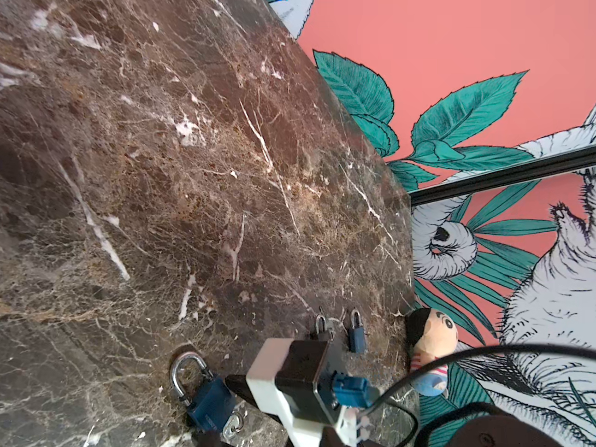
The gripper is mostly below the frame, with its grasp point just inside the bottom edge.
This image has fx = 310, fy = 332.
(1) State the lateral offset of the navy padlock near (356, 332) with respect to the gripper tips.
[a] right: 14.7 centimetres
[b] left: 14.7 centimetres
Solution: [a] right: 14.7 centimetres
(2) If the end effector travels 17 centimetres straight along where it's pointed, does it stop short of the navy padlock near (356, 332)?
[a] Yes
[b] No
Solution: [a] Yes
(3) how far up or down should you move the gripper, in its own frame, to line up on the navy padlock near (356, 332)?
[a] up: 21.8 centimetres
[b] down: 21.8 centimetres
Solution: [b] down: 21.8 centimetres
